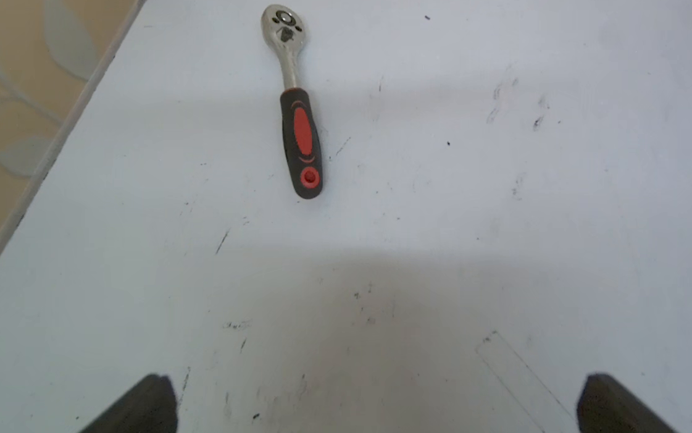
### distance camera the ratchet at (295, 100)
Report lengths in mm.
Roughly 241 mm.

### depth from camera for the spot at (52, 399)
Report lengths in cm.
Roughly 22.3 cm.

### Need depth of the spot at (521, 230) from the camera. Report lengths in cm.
Roughly 19.5 cm.

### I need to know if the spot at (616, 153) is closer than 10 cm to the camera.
No.

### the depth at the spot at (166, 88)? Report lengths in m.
Roughly 0.305 m.

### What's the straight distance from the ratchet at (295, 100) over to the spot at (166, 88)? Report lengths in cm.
Roughly 12.1 cm.

